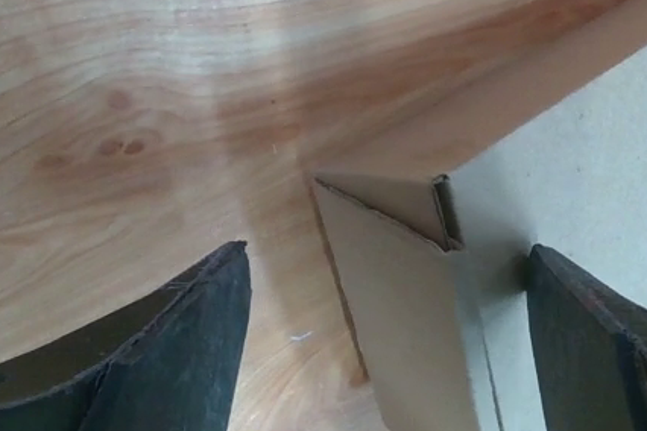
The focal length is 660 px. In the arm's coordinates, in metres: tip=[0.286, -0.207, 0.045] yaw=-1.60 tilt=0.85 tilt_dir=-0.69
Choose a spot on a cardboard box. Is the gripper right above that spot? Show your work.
Cardboard box: at (611, 152)
Spot straight below the gripper: (386, 257)
Gap right in the image ≈ 0.056 m
Gap up in the image ≈ 0.021 m
Image right, in the arm's axes = (cos(yaw), sin(yaw)) = (cos(-1.60), sin(-1.60)) = (-0.029, -1.000)
Image up, in the arm's axes = (-sin(yaw), cos(yaw)) = (1.000, -0.029)
Move = gap right · image right + gap up · image up = 0.056 · (-0.029, -1.000) + 0.021 · (1.000, -0.029) = (0.019, -0.057) m
Target = tip + move = (0.286, -0.207) + (0.019, -0.057) = (0.305, -0.264) m
Distance to move = √(0.019² + (-0.057)²) = 0.060 m
Lined up (within 0.02 m)? 0.060 ≥ 0.02, so no
